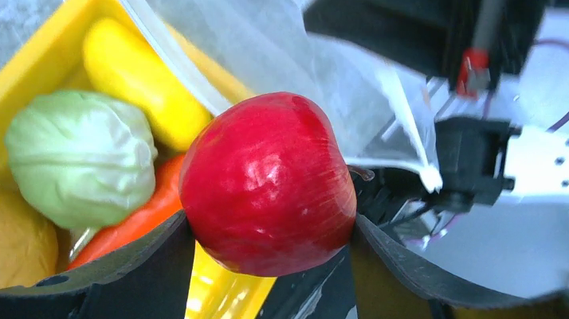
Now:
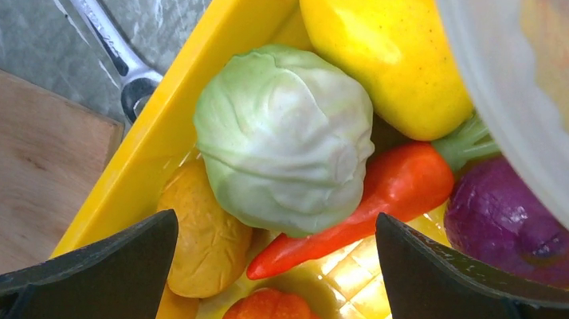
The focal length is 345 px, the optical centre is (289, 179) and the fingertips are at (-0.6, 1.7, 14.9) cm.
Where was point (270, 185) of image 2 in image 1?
[94, 172]
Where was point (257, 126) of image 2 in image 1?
[79, 133]
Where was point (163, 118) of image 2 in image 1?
out of view
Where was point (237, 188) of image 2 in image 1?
[67, 179]
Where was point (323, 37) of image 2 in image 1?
[108, 86]
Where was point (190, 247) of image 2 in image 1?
[2, 263]
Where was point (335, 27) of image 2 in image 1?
[117, 80]
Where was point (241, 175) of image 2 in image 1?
[70, 168]
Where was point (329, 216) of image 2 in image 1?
[136, 195]
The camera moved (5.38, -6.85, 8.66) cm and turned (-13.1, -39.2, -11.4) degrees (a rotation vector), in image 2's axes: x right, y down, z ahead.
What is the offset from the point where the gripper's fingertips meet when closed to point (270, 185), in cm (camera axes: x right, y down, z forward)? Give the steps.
In image 1: (94, 172)
Lens distortion: small
With the camera's turn undone = (94, 172) rotated by (13.1, 39.2, 11.4) degrees = (358, 82)
Disparity in y = 82 - 185 = -103 px
Pixels from centre = 82 - 179 = -97 px
Depth = (focal length × move down - pixels from centre × move ahead) / disparity = (345 × (-6.85) - (-97) × 8.66) / (-103) = (-2363.25 - (-840.02)) / (-103) = -1523.23 / (-103) = 14.8 cm
Right of the camera = (x - centre x) × depth / focal length = (270 - 289) × 14.8 / 345 = -0.8 cm
Down from the camera = (y - centre y) × depth / focal length = (185 - 179) × 14.8 / 345 = 0.3 cm
From the fingertips = (right, down, depth) - fingertips = (-0.8, 0.3, 14.8) - (-0.6, 1.7, 14.9) = (-0.2, -1.4, -0.1) cm
Between the fingers? maybe
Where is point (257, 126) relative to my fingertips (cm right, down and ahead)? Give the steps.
In image 1: (79, 133)
Lens distortion: small
With the camera's turn undone = (79, 133) rotated by (13.1, 39.2, 11.4) degrees = (352, 43)
Disparity in x = 352 - 257 = 95 px
Pixels from centre = 352 - 289 = 63 px
Depth = (focal length × move right - pixels from centre × move ahead) / disparity = (345 × 5.38 - 63 × 8.66) / 95 = (1856.1 - 545.58) / 95 = 1310.52 / 95 = 13.8 cm
Right of the camera = (x - centre x) × depth / focal length = (257 - 289) × 13.8 / 345 = -1.3 cm
Down from the camera = (y - centre y) × depth / focal length = (126 - 179) × 13.8 / 345 = -2.1 cm
From the fingertips = (right, down, depth) - fingertips = (-1.3, -2.1, 13.8) - (-0.6, 1.7, 14.9) = (-0.7, -3.8, -1.1) cm
Between the fingers? no
